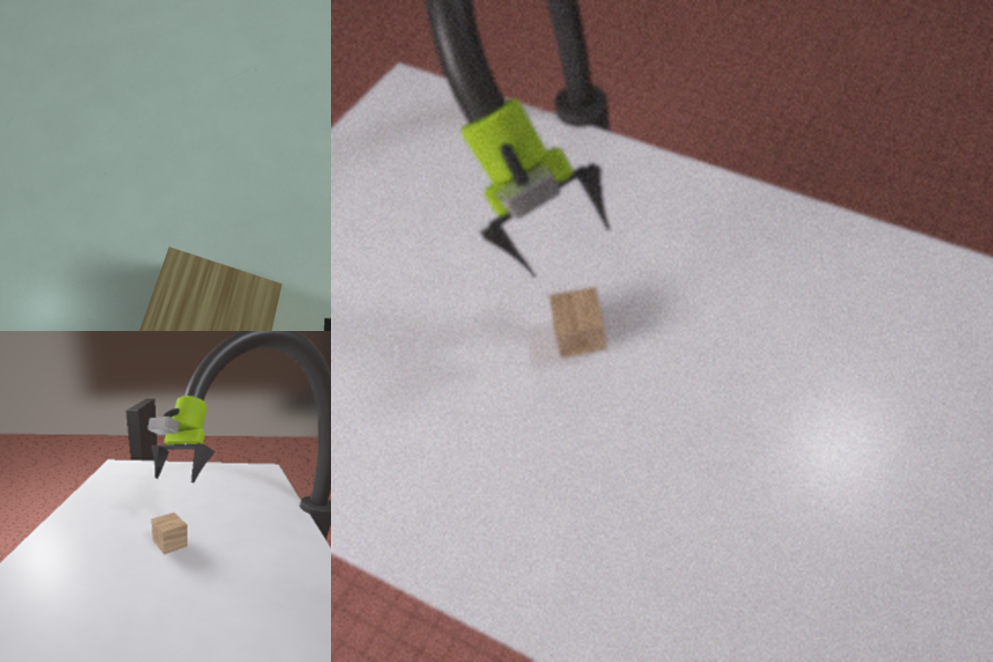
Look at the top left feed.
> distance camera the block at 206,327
approximately 0.183m
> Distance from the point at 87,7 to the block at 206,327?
approximately 0.352m
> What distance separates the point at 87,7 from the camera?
approximately 0.400m
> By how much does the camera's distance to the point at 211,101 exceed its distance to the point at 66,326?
approximately 0.058m
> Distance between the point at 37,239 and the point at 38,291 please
approximately 0.039m
